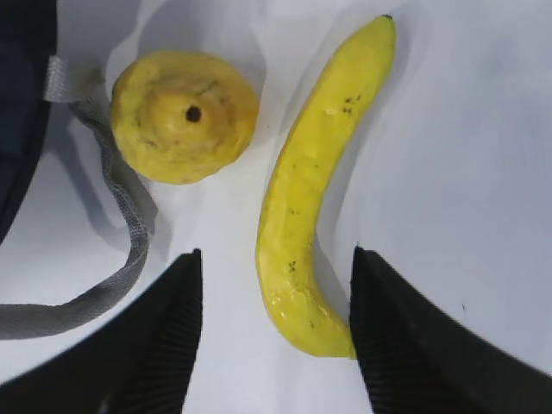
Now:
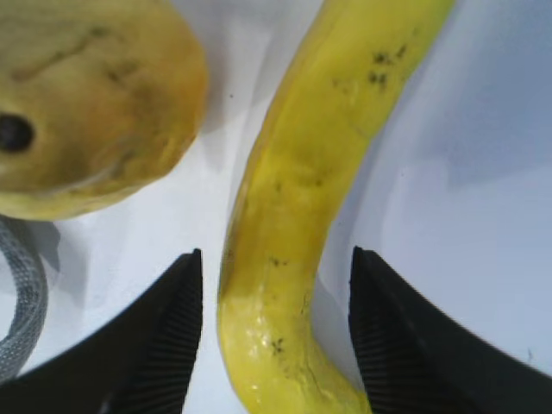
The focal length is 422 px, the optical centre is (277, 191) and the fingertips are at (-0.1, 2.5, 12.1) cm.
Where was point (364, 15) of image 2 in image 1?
[339, 80]
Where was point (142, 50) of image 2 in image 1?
[231, 93]
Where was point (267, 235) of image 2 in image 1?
[287, 195]
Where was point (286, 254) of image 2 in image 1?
[299, 207]
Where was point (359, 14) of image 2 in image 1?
[336, 79]
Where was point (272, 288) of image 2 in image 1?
[290, 228]
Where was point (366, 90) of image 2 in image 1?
[341, 116]
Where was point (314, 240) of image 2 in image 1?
[314, 201]
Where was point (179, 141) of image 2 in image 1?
[243, 140]
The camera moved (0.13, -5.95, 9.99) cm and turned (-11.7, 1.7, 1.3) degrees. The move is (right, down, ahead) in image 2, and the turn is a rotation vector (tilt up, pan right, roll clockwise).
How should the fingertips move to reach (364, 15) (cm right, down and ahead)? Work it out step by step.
Same point in image 1: (339, 80)
Lens distortion: small
With the camera's turn undone = (339, 80) rotated by (11.7, -1.7, -1.3) degrees = (327, -20)
Parallax in x = 327 - 364 = -37 px
Pixels from centre = 327 - 277 = 50 px
Depth = (focal length * move right - pixels from centre * move ahead) / parallax = (422 * 0.13 - 50 * 9.99) / (-37) = (54.86 - 499.5) / (-37) = -444.64 / (-37) = 12.0 cm
Right of the camera = (x - centre x) * depth / focal length = (364 - 277) * 12.0 / 422 = 2.5 cm
Down from the camera = (y - centre y) * depth / focal length = (15 - 191) * 12.0 / 422 = -5.0 cm
From the fingertips = (right, down, depth) - fingertips = (2.5, -5.0, 12.0) - (-0.1, 2.5, 12.1) = (2.6, -7.5, -0.1) cm
Would the fingertips close on that exact spot? no
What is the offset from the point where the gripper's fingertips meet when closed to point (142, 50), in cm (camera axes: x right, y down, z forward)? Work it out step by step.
Same point in image 1: (231, 93)
Lens distortion: small
With the camera's turn undone = (231, 93) rotated by (11.7, -1.7, -1.3) degrees = (211, -3)
Parallax in x = 211 - 142 = 69 px
Pixels from centre = 211 - 277 = -66 px
Depth = (focal length * move right - pixels from centre * move ahead) / parallax = (422 * 0.13 - (-66) * 9.99) / 69 = (54.86 - (-659.34)) / 69 = 714.2 / 69 = 10.4 cm
Right of the camera = (x - centre x) * depth / focal length = (142 - 277) * 10.4 / 422 = -3.3 cm
Down from the camera = (y - centre y) * depth / focal length = (50 - 191) * 10.4 / 422 = -3.5 cm
From the fingertips = (right, down, depth) - fingertips = (-3.3, -3.5, 10.4) - (-0.1, 2.5, 12.1) = (-3.2, -6.0, -1.7) cm
Would the fingertips close on that exact spot? no
